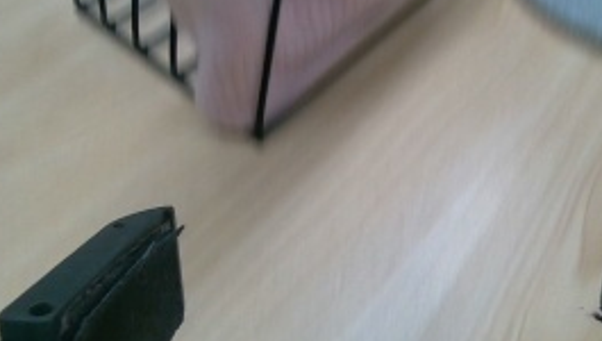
> Please report the distance between the lens and the pink hat located at (312, 5).
20.5 cm
> Which is nearest the camera out of the spot at (153, 135) and the spot at (319, 333)?
The spot at (319, 333)
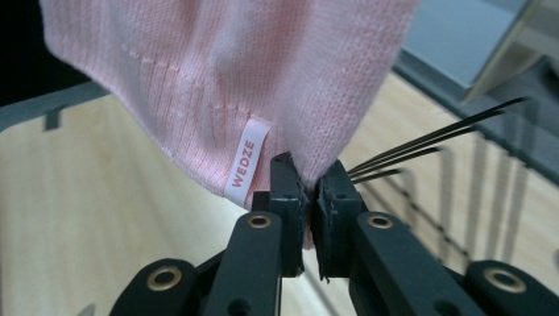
> Please report the distance between the lens and the spot at (506, 196).
35.5 cm
> Which is nearest the camera out of the spot at (102, 213) and the small label located at (245, 169)?
The small label located at (245, 169)
